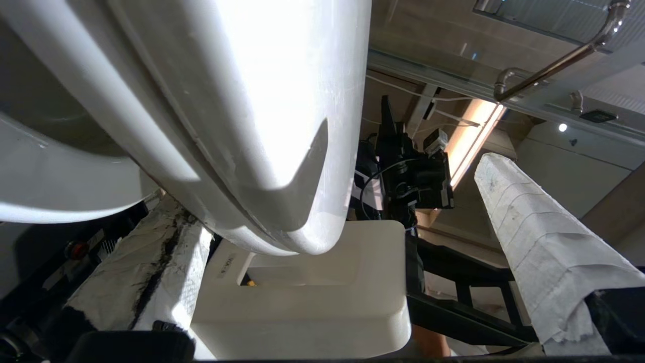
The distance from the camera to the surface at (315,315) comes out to 32.1 cm.
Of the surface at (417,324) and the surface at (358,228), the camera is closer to the surface at (417,324).
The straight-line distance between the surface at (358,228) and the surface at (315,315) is 12.2 cm.
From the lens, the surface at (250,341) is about 34.8 cm away.
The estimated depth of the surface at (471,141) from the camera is 163.4 cm.
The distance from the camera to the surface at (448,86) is 117.2 cm.
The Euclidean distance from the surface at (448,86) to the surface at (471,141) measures 56.1 cm.
